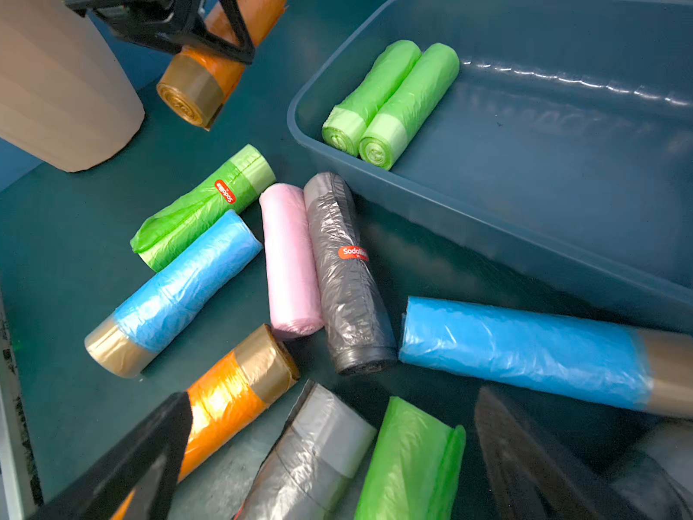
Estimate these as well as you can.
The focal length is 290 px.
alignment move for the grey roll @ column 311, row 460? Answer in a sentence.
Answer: The sideways and vertical offset from the gripper's axis to the grey roll @ column 311, row 460 is 1.0 cm left and 8.4 cm down.
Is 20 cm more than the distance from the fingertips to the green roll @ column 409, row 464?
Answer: yes
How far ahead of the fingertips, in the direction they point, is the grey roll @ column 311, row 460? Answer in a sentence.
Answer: In the gripper's forward direction, the gap from the tips to the grey roll @ column 311, row 460 measures 3.5 cm.
